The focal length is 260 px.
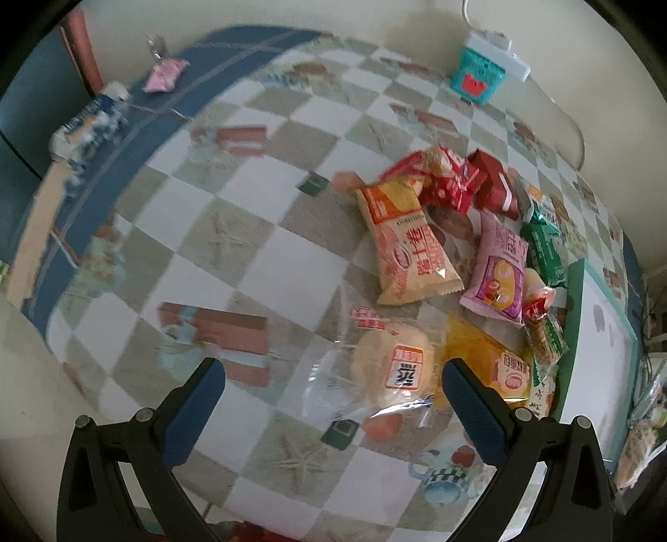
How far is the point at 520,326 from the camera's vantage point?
17.5cm

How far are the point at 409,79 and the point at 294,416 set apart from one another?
474 mm

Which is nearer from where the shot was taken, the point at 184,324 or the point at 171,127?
the point at 184,324

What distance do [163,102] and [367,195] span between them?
34.0 cm

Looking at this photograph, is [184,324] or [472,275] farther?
[472,275]

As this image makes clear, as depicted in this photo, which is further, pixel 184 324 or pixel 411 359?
pixel 184 324

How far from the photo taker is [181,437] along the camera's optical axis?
0.062m

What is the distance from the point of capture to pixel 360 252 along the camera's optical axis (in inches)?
8.05

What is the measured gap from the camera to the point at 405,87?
0.288m

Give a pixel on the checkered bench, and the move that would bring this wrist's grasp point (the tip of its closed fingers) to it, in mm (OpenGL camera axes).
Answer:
(234, 200), offset (-86, 110, -74)

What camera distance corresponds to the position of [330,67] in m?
0.283

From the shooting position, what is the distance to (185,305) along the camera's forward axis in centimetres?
17.6

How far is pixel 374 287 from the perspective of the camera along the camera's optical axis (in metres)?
0.198

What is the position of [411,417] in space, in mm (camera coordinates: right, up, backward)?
(61, -101, -172)

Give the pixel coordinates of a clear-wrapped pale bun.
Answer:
[392,369]

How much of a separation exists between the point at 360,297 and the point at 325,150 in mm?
151

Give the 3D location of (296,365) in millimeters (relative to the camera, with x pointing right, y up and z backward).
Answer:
(-25, -56, -175)

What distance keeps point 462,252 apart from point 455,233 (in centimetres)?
2.1

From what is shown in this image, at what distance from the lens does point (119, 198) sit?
19.2 centimetres
